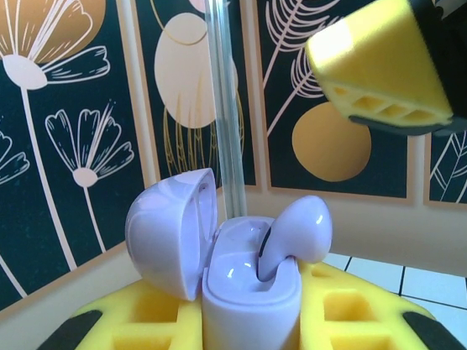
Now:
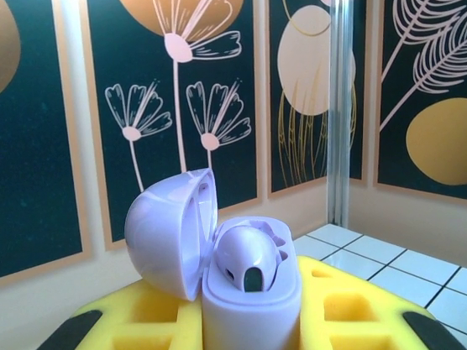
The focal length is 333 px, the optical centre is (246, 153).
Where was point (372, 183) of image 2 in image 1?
[266, 187]
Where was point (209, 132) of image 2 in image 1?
[83, 166]
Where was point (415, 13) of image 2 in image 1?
[286, 21]
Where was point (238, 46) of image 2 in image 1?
[105, 63]
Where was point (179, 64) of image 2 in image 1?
[29, 92]
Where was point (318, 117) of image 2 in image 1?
[206, 129]
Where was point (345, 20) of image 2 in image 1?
[222, 27]
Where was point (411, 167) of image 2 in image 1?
[300, 169]
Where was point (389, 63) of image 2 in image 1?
[268, 70]
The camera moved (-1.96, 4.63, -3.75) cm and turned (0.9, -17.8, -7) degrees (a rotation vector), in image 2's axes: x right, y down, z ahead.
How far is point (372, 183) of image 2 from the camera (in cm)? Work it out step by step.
Match in image 1: (266, 187)
Lens distortion: small
Corrected for the turn = (266, 187) rotated by (-0.9, 17.8, 7) degrees = (370, 204)
Disparity in y = 204 − 183 = 21 px
Pixels from centre = 204 − 153 = 51 px
Depth = (focal length × move down − pixels from centre × move ahead) ÷ disparity = (333 × 4.63 − 51 × (-3.75)) ÷ 21 = (1541.79 − (-191.25)) ÷ 21 = 1733.04 ÷ 21 = 82.5 cm
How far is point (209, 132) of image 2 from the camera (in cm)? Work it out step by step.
Match in image 1: (83, 166)
Lens distortion: small
Corrected for the turn = (83, 166) rotated by (-0.9, 17.8, 7) degrees = (197, 158)
Disparity in y = 158 − 132 = 26 px
Pixels from centre = 158 − 153 = 5 px
Depth = (focal length × move down − pixels from centre × move ahead) ÷ disparity = (333 × 4.63 − 5 × (-3.75)) ÷ 26 = (1541.79 − (-18.75)) ÷ 26 = 1560.54 ÷ 26 = 60.0 cm
